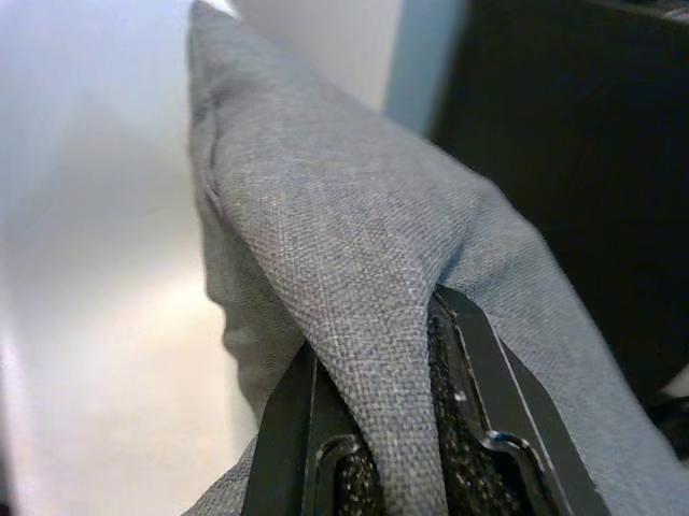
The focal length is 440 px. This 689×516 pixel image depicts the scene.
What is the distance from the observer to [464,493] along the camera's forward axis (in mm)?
58

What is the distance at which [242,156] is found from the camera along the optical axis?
127mm

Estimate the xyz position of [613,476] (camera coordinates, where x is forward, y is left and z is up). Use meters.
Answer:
(0.092, -0.056, -0.046)

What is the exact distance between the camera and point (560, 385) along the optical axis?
108 millimetres

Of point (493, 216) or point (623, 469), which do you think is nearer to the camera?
point (623, 469)

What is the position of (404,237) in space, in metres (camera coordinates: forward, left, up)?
(0.087, -0.011, 0.004)

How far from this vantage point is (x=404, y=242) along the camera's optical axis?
8.5cm

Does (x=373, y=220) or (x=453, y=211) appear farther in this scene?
(x=453, y=211)

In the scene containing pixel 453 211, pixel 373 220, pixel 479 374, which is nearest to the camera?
pixel 479 374

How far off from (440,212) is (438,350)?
1.84 inches

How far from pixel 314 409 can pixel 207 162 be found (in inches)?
3.83

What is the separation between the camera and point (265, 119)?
0.507 ft

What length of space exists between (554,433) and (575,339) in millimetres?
74

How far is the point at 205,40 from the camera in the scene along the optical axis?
0.229m

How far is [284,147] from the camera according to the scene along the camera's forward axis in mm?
128

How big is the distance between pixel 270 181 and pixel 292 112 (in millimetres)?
65

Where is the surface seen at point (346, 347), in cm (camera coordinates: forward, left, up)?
(6.7, 0.0, -1.4)

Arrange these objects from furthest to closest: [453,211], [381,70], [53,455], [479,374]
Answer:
[381,70]
[53,455]
[453,211]
[479,374]

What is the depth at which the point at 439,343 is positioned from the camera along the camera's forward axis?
70mm

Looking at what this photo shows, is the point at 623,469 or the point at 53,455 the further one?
the point at 53,455

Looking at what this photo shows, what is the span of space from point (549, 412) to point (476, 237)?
6.5 centimetres

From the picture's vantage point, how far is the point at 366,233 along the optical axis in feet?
0.285
